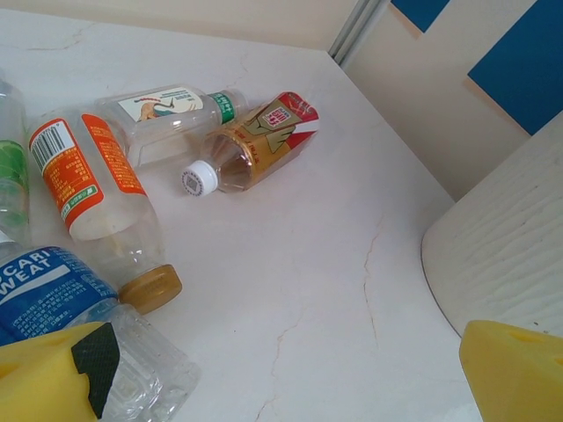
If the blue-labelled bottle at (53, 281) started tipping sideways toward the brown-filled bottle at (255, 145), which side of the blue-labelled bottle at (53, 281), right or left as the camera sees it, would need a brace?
right
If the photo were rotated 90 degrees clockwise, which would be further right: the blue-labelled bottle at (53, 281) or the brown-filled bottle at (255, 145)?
the brown-filled bottle
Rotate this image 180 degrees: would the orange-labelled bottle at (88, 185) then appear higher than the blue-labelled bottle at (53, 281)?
no
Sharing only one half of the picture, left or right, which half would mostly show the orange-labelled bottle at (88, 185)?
left
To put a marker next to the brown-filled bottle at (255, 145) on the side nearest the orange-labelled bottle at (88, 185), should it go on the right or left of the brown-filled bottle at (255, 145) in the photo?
left
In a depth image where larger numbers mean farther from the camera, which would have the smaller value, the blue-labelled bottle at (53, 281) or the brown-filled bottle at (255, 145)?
the blue-labelled bottle
